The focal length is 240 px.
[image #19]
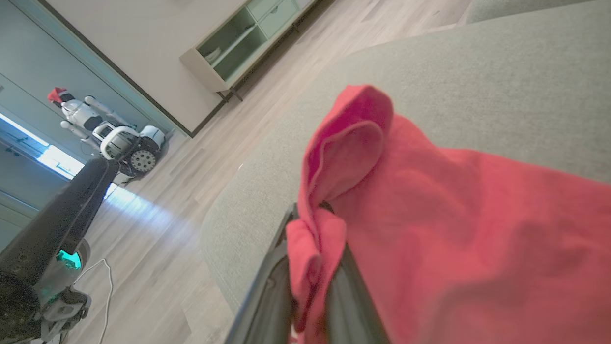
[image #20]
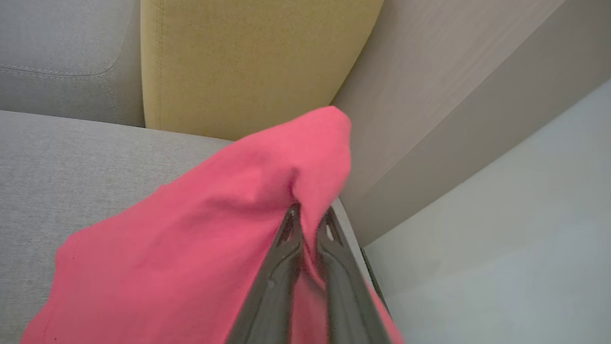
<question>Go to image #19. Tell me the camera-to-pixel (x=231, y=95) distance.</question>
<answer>269 cm</answer>
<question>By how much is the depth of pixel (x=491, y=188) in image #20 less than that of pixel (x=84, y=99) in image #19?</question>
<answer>212 cm</answer>
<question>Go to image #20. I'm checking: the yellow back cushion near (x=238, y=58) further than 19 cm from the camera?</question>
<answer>Yes</answer>
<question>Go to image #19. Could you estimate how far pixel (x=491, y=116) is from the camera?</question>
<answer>21 cm</answer>
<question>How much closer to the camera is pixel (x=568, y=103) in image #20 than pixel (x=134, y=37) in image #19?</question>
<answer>180 cm</answer>
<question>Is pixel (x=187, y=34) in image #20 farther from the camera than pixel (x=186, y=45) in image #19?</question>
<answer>No</answer>
